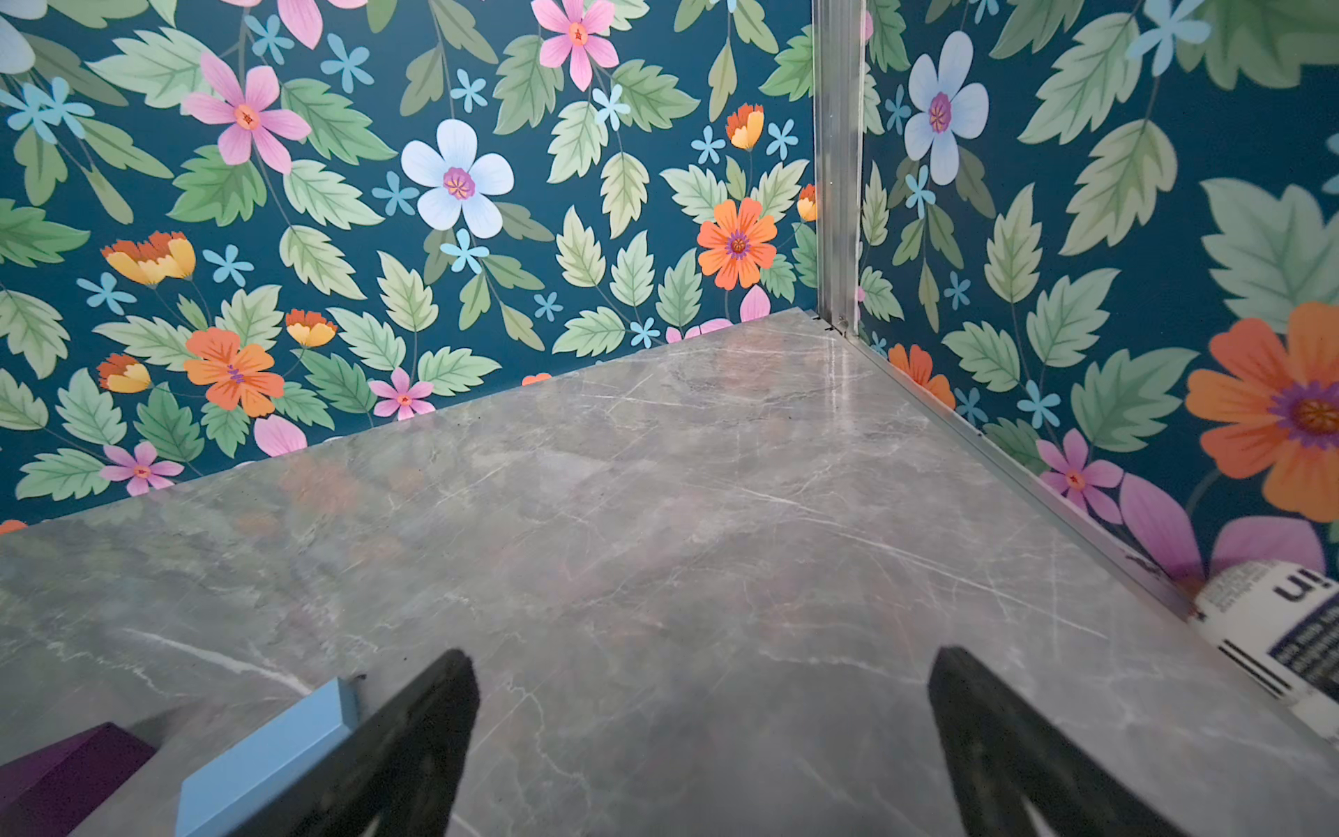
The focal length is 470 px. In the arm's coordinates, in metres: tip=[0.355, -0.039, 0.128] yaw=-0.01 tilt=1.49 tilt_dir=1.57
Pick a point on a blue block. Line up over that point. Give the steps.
Blue block: pixel (234, 786)
Going straight down, the gripper lands: below the image
Error right in the image ≈ -0.215 m
Error up in the image ≈ 0.039 m
Image right, in the arm's axes = (cos(yaw), sin(yaw)) = (cos(-0.01), sin(-0.01)) = (1.000, -0.010)
Image up, in the arm's axes = (-sin(yaw), cos(yaw)) = (0.010, 1.000)
Move = error right × image right + error up × image up = -0.215 × (1.000, -0.010) + 0.039 × (0.010, 1.000) = (-0.215, 0.041) m
Goal = tip + move = (0.355, -0.039) + (-0.215, 0.041) = (0.140, 0.002) m
Length of the move = √((-0.215)² + 0.041²) = 0.219 m
Lined up before moving (within 0.02 m)? 0.219 ≥ 0.02, so no
